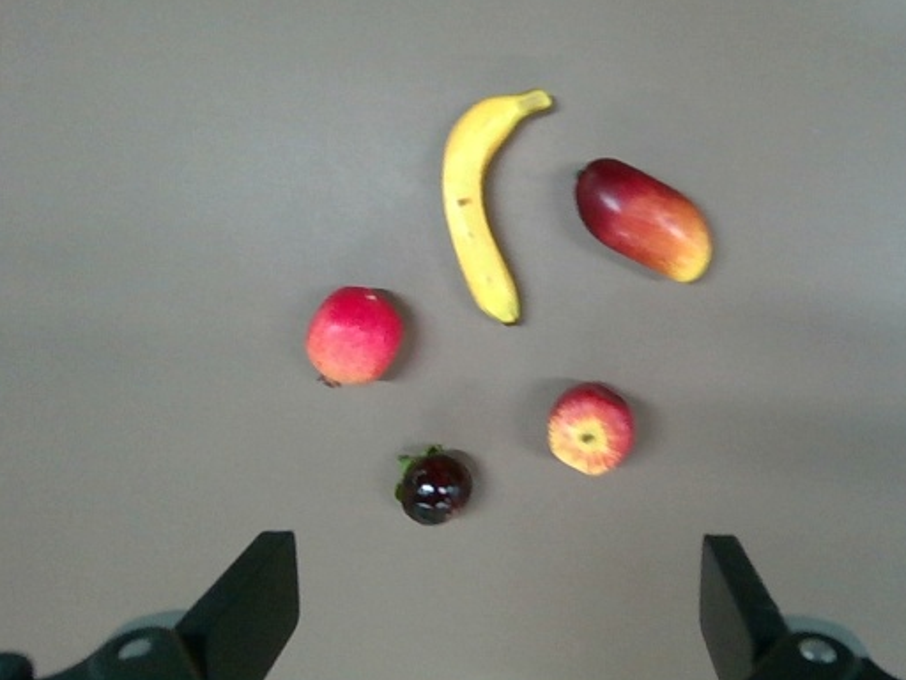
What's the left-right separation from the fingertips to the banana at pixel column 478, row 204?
Just about 4.1 cm to the left.

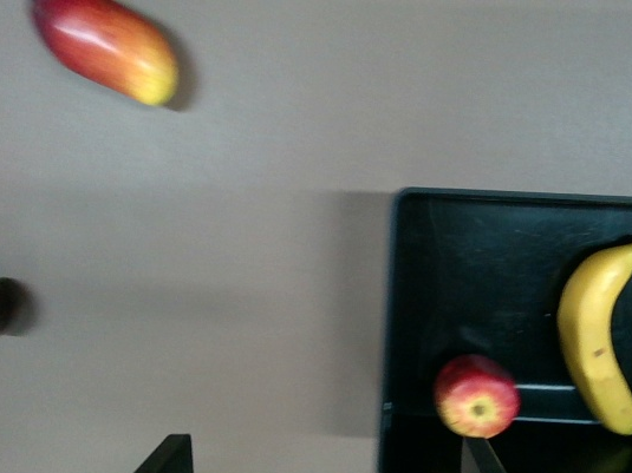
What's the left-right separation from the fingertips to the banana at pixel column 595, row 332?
Just about 22.0 cm to the right.

